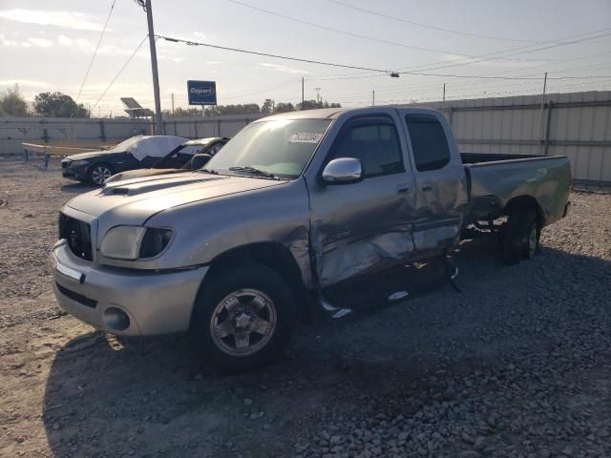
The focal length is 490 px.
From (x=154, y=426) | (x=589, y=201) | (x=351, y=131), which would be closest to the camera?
(x=154, y=426)

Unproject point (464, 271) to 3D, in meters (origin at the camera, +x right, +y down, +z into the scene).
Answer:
(2.03, 0.54, 6.32)

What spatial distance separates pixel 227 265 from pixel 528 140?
565 inches

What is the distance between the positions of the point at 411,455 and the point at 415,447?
0.08 metres

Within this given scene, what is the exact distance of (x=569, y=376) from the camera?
3.76 m

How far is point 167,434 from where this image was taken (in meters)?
3.12

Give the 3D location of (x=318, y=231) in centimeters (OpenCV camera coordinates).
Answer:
(10, 2, 402)

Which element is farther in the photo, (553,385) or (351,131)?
(351,131)

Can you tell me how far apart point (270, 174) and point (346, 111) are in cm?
98

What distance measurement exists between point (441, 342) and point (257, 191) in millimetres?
2129

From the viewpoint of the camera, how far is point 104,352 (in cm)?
427

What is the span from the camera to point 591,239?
7918 millimetres

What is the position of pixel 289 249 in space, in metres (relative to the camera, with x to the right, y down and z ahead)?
(-0.12, 0.16, 3.89)

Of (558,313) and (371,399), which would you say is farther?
(558,313)

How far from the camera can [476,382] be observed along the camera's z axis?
12.1ft

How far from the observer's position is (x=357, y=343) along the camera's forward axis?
4363mm

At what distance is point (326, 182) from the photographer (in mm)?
4062

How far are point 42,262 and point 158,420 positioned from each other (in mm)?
4655

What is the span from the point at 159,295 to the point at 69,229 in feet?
4.36

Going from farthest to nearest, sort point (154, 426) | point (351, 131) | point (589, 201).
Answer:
1. point (589, 201)
2. point (351, 131)
3. point (154, 426)

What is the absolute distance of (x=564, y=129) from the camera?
48.3 ft

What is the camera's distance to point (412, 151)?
4934 mm

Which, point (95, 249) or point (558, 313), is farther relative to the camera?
point (558, 313)
